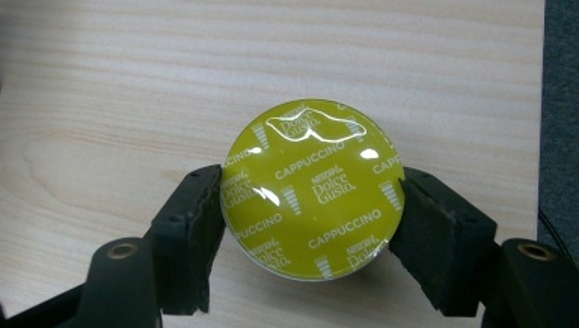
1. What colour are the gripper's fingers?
The gripper's fingers are black.
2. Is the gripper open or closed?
The gripper is partly open, with its fingers on either side of a capsule.
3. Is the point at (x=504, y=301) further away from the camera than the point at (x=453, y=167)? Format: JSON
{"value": false}
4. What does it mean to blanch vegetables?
Boil briefly, then cool in ice water
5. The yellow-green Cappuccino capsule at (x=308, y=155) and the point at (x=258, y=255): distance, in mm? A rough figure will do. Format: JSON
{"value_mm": 28}
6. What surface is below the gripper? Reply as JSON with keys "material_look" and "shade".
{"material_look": "wood grain", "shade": "light"}
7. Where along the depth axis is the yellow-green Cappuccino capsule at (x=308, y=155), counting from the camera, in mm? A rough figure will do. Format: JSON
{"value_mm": 83}
